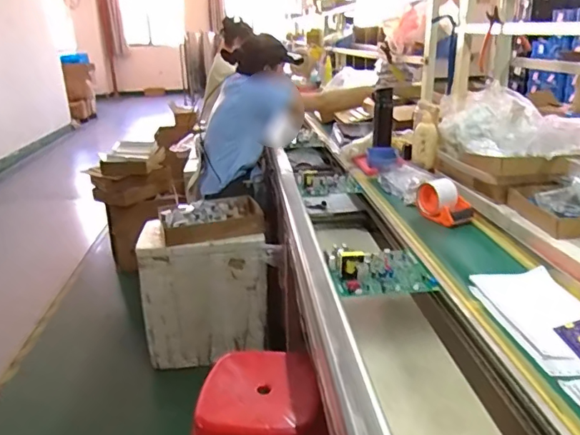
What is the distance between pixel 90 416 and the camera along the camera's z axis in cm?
182.1

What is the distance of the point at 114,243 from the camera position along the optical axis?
2.68 meters

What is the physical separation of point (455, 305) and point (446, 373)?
0.409ft

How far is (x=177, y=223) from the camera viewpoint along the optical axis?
67.96 inches

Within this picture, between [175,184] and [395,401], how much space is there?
91.18 inches

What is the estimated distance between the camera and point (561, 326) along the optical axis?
73.9cm

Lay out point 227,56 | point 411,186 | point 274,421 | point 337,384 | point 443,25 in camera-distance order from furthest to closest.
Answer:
point 227,56, point 443,25, point 411,186, point 274,421, point 337,384

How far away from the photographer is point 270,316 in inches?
71.93

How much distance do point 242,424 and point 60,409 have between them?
3.752 ft

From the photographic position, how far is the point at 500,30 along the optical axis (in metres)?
1.19

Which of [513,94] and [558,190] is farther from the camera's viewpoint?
[513,94]

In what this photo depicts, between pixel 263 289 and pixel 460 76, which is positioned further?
pixel 263 289

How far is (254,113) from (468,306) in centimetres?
150.1

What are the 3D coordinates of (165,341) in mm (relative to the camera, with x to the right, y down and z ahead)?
(-454, 454, 1845)

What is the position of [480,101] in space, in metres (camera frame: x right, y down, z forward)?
(0.527, -0.320, 1.385)

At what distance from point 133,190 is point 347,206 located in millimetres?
1299

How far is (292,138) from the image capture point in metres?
2.24

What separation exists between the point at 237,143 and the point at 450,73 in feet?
3.05

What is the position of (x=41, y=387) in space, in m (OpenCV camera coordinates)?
(-0.930, 0.636, 1.895)

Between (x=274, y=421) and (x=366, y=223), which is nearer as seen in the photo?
(x=274, y=421)

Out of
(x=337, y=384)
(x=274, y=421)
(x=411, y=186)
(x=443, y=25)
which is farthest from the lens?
(x=443, y=25)

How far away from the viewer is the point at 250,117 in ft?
6.93

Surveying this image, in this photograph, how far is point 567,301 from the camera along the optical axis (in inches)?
31.24
